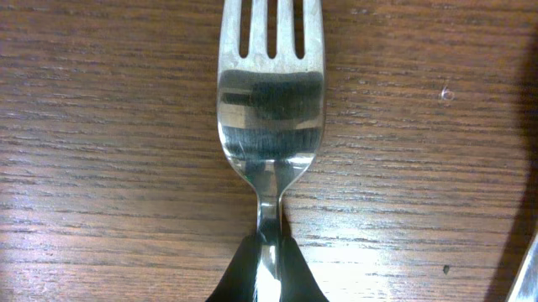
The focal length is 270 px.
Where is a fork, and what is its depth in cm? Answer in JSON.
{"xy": [271, 88], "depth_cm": 7.5}
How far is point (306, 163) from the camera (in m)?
0.08
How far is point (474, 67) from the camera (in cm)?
7.9
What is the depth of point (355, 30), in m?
0.08
